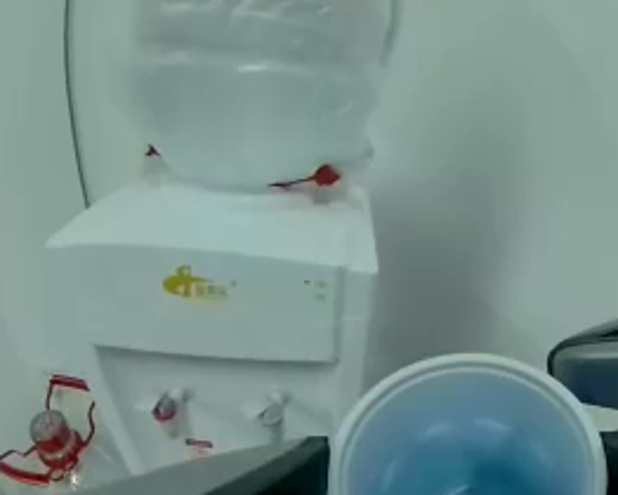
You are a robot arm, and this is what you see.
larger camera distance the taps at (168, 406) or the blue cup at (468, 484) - the taps
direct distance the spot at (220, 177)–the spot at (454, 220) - 14.7 in
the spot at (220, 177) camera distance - 14.1 in
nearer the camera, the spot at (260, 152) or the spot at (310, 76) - the spot at (310, 76)
